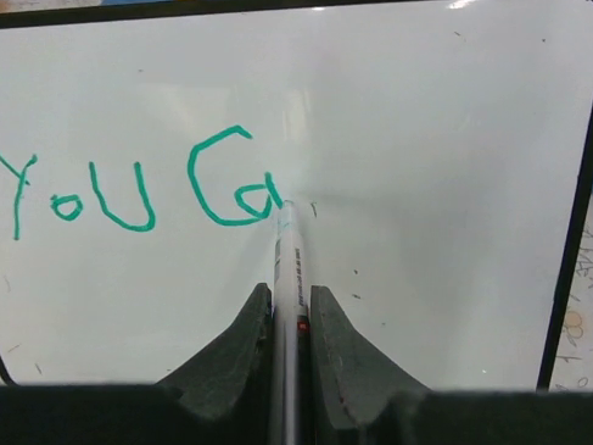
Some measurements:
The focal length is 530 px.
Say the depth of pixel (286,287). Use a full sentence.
Pixel (286,287) appears at a camera distance of 14.4 cm.

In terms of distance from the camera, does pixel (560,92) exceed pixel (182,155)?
no

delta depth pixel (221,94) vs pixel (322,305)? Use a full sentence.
Along the optical axis, pixel (221,94) is offset behind pixel (322,305) by 8.0 cm.

